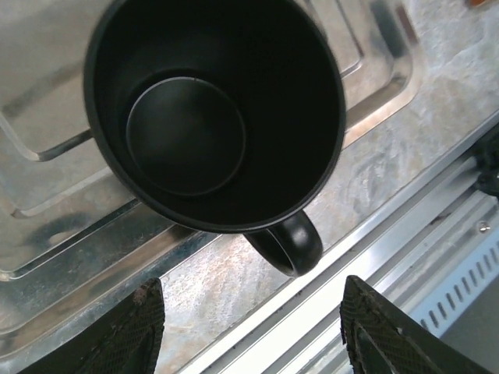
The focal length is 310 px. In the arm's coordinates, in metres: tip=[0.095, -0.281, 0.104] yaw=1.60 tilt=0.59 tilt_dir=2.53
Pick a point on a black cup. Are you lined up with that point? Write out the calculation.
Black cup: pixel (214, 109)
Spot straight below the gripper: (193, 241)
Gap right in the picture ≈ 0.010 m
Gap up in the picture ≈ 0.077 m
Picture right, in the arm's axes = (cos(yaw), sin(yaw)) = (cos(1.60), sin(1.60)) = (-0.029, 1.000)
Picture up, in the arm's axes = (-sin(yaw), cos(yaw)) = (-1.000, -0.029)
Move = gap right × picture right + gap up × picture up = 0.010 × (-0.029, 1.000) + 0.077 × (-1.000, -0.029) = (-0.077, 0.008) m
New position = tip + move = (0.095, -0.281) + (-0.077, 0.008) = (0.018, -0.273) m
Distance to move = √((-0.077)² + 0.008²) = 0.077 m
Lined up (within 0.02 m)? 0.077 ≥ 0.02, so no
